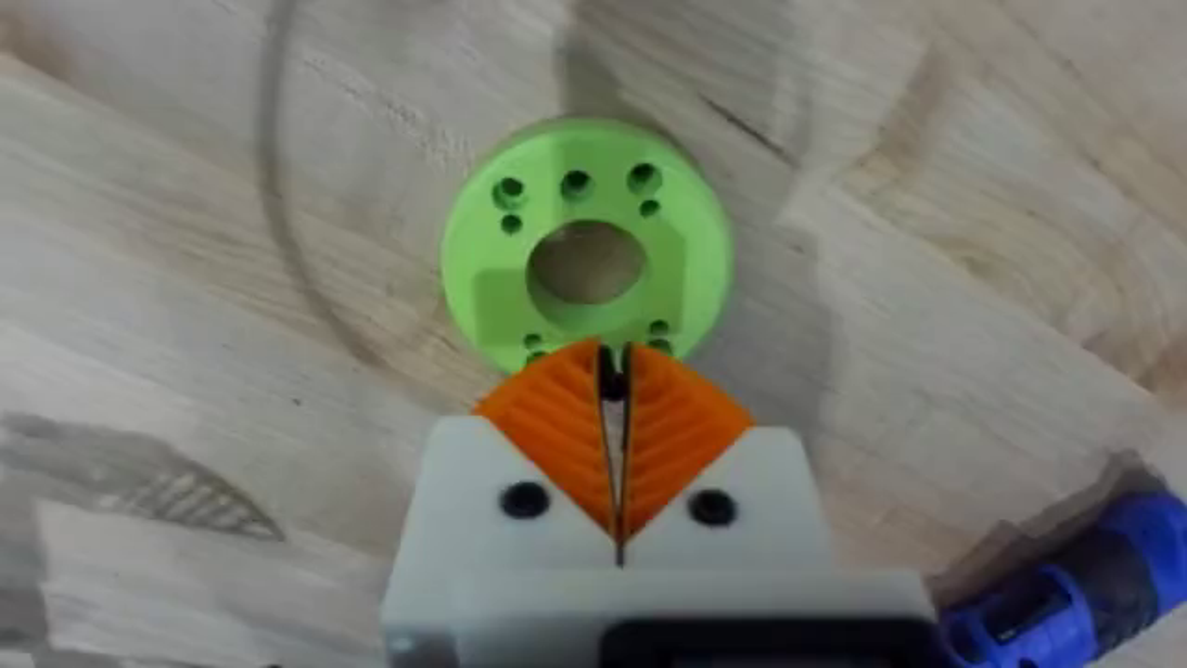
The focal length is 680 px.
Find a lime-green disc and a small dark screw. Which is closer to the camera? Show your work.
Lime-green disc: at (579, 169), depth ≈ 18.7 cm
Small dark screw: at (525, 501), depth ≈ 13.9 cm
Comparison: 13.9 < 18.7
Answer: small dark screw
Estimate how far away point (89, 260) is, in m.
0.22
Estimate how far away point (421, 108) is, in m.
0.20
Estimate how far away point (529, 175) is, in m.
0.19
